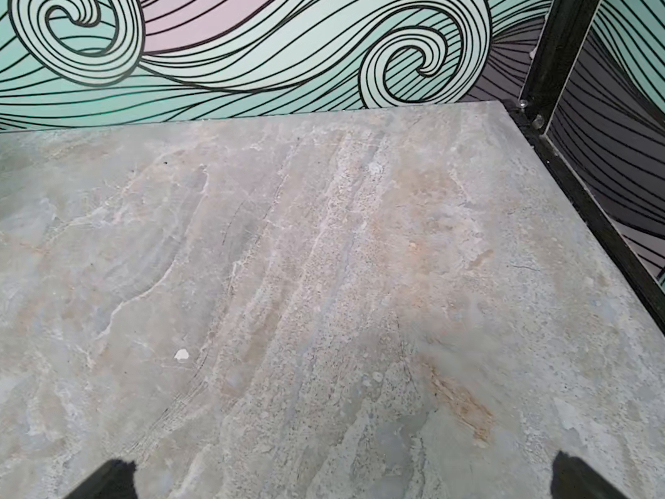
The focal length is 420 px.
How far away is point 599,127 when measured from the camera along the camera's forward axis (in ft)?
1.369

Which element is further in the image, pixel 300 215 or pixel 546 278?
pixel 300 215

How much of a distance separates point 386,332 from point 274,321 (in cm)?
7.4

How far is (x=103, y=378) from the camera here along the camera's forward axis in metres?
0.258

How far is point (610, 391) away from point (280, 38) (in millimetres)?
395

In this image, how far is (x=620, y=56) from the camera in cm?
38.5

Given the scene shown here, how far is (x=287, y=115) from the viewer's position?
441mm

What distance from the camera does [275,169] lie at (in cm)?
38.5

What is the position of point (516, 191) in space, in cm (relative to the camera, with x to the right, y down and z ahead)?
(16.1, -4.8, 36.8)

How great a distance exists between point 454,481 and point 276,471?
93 mm

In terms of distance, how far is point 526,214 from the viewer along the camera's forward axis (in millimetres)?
350

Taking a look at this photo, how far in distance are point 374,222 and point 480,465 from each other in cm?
17.8

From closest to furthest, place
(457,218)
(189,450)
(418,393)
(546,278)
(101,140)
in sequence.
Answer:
(189,450), (418,393), (546,278), (457,218), (101,140)

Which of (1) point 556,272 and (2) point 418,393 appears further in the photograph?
(1) point 556,272

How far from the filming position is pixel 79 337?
10.88 inches

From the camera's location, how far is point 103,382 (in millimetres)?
257

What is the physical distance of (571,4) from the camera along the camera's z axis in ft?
1.353

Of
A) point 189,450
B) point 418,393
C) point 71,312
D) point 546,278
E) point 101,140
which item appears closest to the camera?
point 189,450

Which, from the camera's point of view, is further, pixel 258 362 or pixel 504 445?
pixel 258 362

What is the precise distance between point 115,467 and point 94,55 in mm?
436

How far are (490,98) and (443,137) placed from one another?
13.0cm

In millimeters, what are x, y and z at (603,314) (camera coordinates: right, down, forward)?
(186, 41, 289)

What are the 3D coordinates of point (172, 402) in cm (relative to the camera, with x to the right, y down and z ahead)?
(-9.2, 8.3, 25.0)
